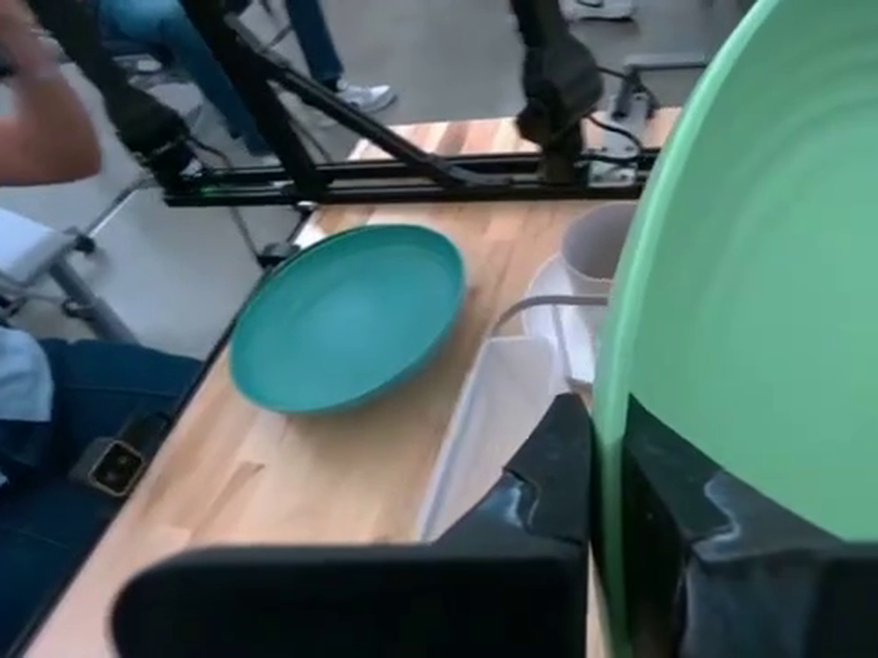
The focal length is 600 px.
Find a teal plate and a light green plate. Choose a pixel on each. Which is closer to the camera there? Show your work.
Teal plate: pixel (348, 320), depth ≈ 65.3 cm
Light green plate: pixel (860, 329), depth ≈ 14.9 cm
Comparison: 14.9 < 65.3
Answer: light green plate
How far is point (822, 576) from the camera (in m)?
0.037
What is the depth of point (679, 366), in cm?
12.9
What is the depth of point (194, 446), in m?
0.618
